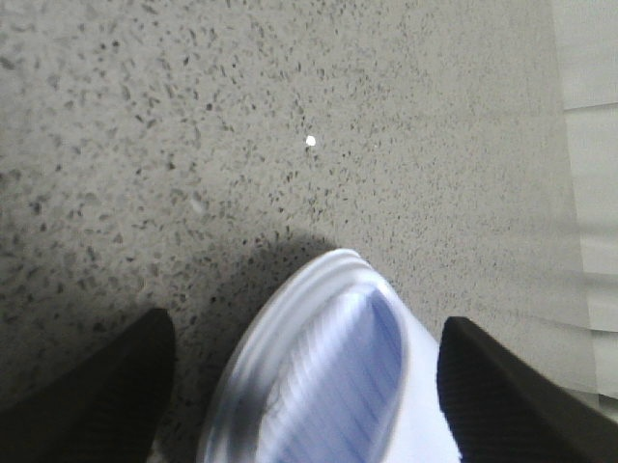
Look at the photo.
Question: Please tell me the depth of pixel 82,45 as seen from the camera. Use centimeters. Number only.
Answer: 10.9

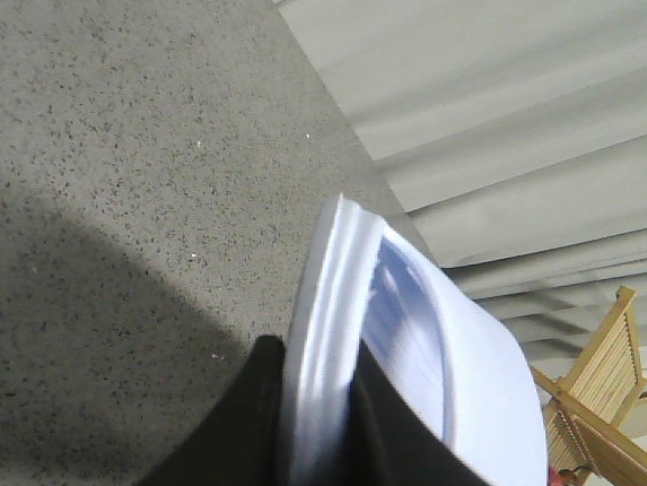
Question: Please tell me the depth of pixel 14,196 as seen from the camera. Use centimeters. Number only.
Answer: 23.6

